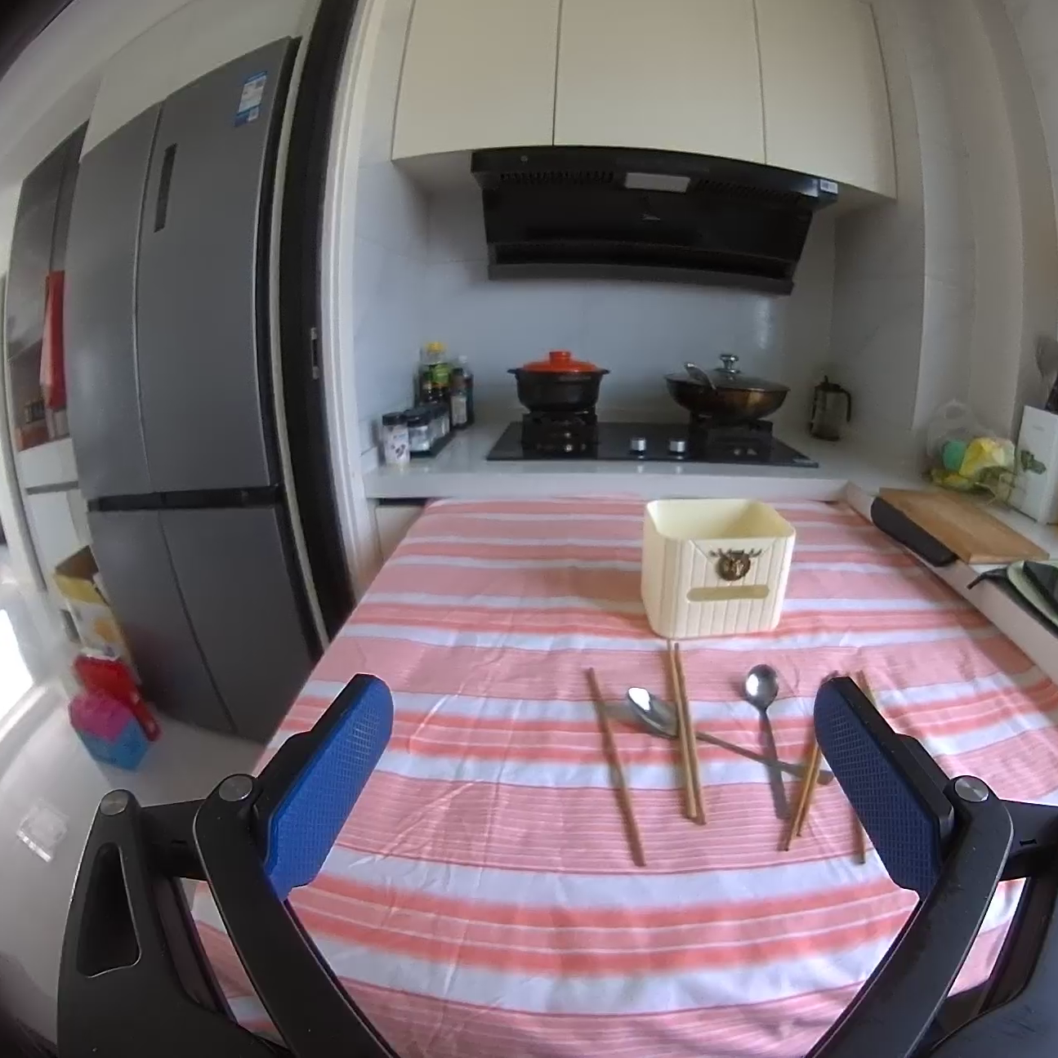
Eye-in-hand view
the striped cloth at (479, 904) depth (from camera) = 262 millimeters
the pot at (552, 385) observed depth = 1150 millimeters
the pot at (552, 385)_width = 204 millimeters
